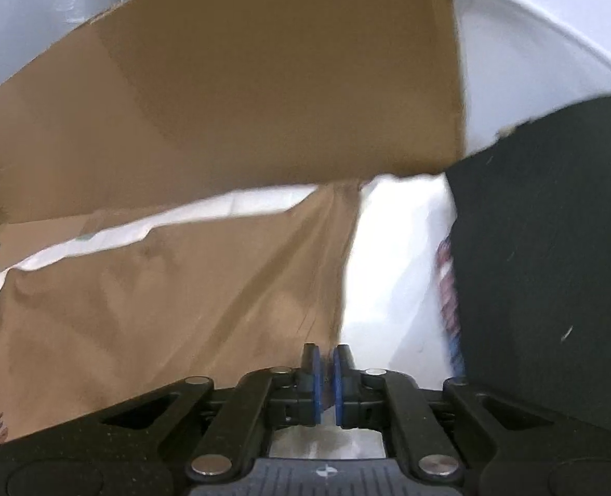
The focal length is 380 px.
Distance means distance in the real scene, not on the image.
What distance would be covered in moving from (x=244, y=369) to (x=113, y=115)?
243 mm

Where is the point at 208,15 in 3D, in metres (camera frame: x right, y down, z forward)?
(-0.057, -0.133, 0.189)

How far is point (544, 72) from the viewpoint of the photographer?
0.187m

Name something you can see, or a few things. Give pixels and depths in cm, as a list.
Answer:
- brown T-shirt [167, 304]: 25.5 cm

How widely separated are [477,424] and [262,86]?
224 mm

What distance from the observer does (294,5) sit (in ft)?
0.582

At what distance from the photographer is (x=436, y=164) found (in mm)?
253

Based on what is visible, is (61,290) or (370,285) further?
(61,290)

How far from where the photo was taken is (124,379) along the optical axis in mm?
228

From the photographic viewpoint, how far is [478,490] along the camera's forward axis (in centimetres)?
4.5

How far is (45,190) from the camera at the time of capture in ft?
1.434

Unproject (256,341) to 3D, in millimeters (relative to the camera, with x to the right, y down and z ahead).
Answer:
(-28, 52, 212)

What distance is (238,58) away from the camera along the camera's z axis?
0.214 metres

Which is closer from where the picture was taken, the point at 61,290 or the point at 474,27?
the point at 474,27

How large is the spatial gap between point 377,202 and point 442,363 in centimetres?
10.5

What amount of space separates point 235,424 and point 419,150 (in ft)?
0.731

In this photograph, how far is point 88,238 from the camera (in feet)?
1.222

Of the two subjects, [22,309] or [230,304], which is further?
[22,309]
